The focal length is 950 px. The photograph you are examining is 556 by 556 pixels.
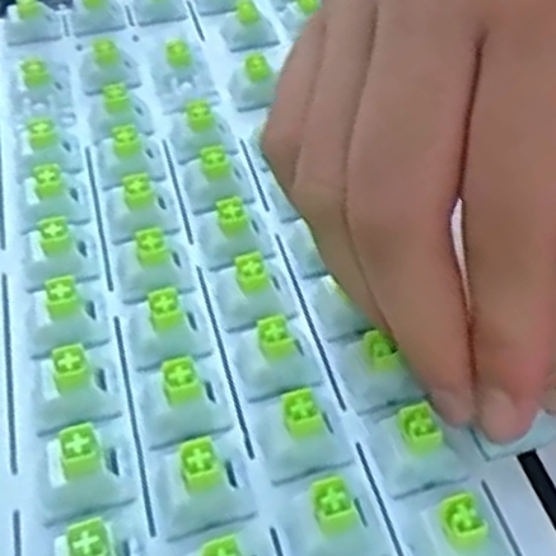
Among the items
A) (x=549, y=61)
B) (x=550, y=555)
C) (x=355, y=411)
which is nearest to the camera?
(x=549, y=61)

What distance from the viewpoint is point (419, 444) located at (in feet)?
0.55

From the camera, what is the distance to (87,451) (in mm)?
171

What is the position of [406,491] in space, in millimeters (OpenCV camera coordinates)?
(23, 37, 172)

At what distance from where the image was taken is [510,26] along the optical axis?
0.14 m

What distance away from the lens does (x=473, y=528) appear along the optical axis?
15.7cm

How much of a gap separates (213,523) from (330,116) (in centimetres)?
7.1

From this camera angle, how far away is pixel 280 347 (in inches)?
7.32

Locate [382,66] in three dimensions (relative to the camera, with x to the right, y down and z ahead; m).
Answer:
(0.017, -0.035, 0.152)

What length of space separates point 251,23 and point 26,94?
0.218ft

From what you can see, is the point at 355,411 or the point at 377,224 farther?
the point at 355,411

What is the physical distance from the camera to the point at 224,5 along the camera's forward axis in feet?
0.94

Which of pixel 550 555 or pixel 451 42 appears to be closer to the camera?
pixel 451 42

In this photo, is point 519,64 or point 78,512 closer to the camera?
point 519,64

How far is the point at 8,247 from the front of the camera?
0.723 feet

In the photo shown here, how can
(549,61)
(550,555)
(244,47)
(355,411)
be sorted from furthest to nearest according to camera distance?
1. (244,47)
2. (355,411)
3. (550,555)
4. (549,61)

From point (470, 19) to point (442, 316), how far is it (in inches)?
2.00

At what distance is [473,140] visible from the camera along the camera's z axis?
145 millimetres

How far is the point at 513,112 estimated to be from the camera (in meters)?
0.14

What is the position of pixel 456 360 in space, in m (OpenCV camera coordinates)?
(0.031, 0.014, 0.168)

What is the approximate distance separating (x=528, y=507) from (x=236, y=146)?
0.12 m

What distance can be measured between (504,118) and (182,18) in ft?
0.55

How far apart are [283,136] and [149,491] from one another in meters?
0.07
